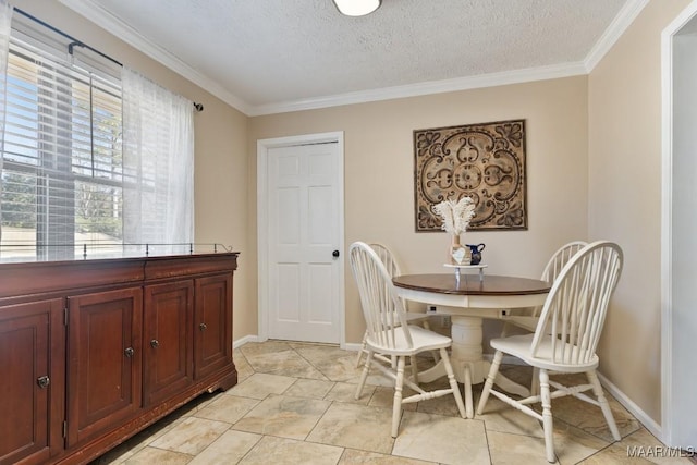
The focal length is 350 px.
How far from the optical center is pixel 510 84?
290 centimetres

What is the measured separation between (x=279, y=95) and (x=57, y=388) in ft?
9.06

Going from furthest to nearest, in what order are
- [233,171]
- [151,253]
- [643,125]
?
[233,171]
[151,253]
[643,125]

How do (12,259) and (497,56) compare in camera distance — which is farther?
(497,56)

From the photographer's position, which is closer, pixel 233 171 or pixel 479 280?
pixel 479 280

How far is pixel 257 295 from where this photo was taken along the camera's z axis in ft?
11.8

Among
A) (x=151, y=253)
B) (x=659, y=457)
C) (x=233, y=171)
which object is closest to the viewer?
(x=659, y=457)

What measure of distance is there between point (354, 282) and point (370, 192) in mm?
867

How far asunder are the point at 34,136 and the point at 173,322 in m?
1.20

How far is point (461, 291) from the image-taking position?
1.91 m

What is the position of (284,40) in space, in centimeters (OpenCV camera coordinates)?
(-44, -132, 239)

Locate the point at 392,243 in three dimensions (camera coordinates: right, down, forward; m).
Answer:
(0.40, 0.10, 3.17)

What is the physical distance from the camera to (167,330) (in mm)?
1943

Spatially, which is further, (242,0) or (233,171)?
(233,171)

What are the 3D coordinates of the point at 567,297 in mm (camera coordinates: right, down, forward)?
(1055, 314, 1668)

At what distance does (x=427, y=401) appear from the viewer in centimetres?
219

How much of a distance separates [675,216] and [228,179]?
10.5ft

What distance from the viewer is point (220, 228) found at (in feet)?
10.4

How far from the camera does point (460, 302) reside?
6.33 feet

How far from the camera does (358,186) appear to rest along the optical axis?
10.8ft

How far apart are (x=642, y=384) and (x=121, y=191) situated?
330 centimetres

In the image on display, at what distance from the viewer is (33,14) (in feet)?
5.82

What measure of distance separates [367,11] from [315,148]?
160cm
